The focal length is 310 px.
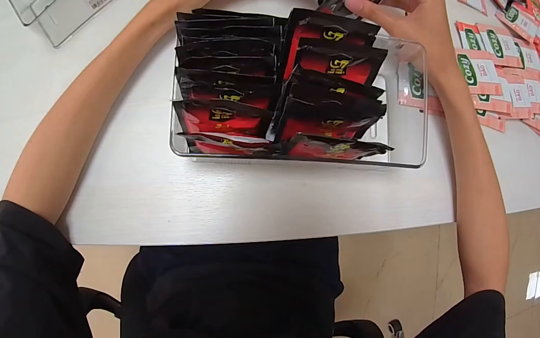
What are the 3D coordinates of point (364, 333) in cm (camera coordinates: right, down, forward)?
(18.1, 30.5, 51.0)

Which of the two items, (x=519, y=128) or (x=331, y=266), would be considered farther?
(x=331, y=266)

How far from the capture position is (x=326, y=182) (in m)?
0.297

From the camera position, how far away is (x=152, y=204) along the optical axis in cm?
28.0

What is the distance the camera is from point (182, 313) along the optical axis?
44.6 cm

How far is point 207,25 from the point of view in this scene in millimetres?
198

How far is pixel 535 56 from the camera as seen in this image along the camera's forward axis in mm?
336

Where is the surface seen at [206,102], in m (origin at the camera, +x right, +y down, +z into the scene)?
(-0.043, -0.046, 0.207)

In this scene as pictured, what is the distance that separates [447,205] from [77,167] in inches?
15.50

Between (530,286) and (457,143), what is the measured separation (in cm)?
155.7

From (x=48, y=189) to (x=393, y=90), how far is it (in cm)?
35.6

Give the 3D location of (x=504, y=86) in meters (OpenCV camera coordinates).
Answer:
(0.314, -0.113, 0.322)

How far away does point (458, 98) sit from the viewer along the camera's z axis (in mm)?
264

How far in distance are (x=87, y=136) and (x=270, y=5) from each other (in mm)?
234

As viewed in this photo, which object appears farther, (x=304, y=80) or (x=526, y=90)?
(x=526, y=90)

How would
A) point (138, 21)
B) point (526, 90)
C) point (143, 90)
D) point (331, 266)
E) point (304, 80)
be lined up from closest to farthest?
point (304, 80), point (138, 21), point (143, 90), point (526, 90), point (331, 266)

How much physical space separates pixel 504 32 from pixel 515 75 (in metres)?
0.079

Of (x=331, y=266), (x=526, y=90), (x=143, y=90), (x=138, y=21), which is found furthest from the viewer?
(x=331, y=266)

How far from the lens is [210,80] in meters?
0.210

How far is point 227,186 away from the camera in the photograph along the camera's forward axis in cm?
28.9

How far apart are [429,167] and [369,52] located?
6.33 inches

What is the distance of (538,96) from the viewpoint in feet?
1.069

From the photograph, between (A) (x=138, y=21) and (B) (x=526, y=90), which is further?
(B) (x=526, y=90)
